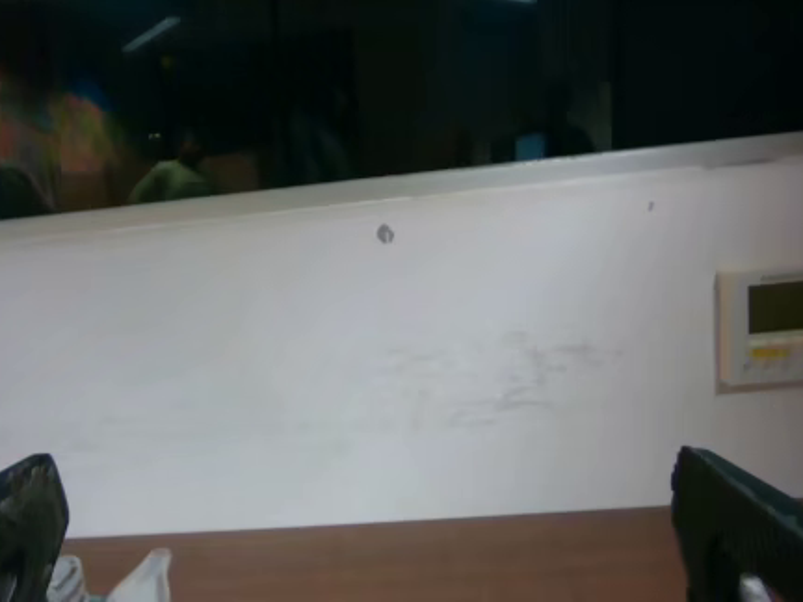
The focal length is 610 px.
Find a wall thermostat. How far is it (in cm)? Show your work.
Pixel: (781, 305)
Edge pixels: (778, 270), (786, 383)
Size in the image = sqrt((786 - 778)^2 + (383 - 270)^2) = 113 px
Actual size: about 12.1 cm
Depth = focal length * actual size / size in the image = 610 * 12.1 / 113 = 65.3 cm
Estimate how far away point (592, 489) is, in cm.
67.0
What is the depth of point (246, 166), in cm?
69.9
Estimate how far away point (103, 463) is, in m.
0.717
